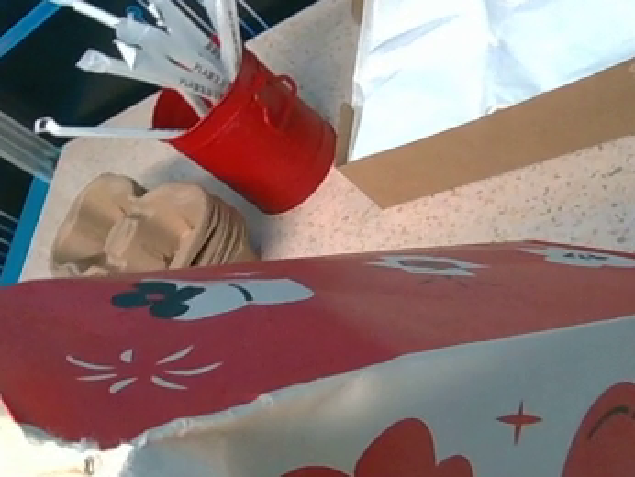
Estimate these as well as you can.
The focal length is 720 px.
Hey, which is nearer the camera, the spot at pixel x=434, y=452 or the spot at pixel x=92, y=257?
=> The spot at pixel x=434, y=452
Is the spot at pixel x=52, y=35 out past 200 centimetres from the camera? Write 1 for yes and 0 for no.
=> 0
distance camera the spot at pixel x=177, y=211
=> 56.4 centimetres
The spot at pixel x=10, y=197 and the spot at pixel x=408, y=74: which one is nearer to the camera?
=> The spot at pixel x=408, y=74
